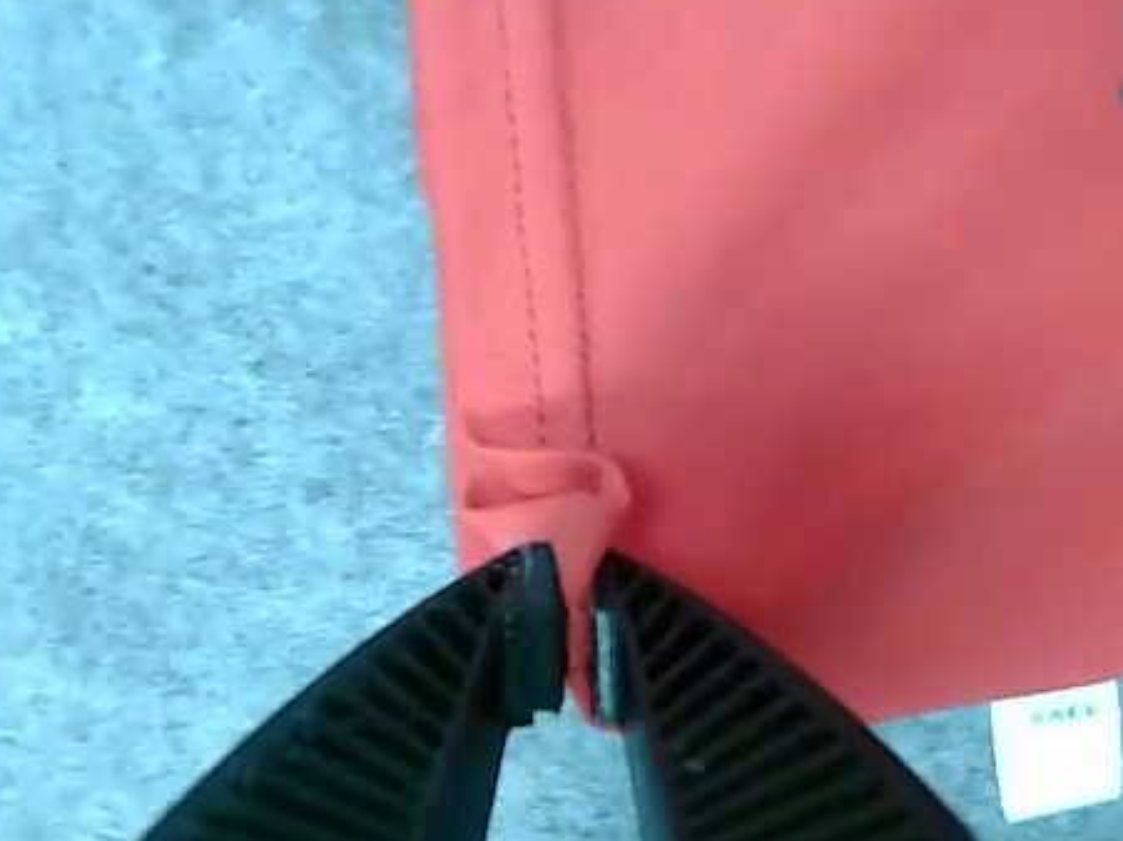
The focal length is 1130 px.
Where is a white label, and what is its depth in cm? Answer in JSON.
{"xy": [1061, 745], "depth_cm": 19.5}
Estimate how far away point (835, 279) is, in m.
0.142
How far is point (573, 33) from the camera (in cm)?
13.1
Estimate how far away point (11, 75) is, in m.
0.143
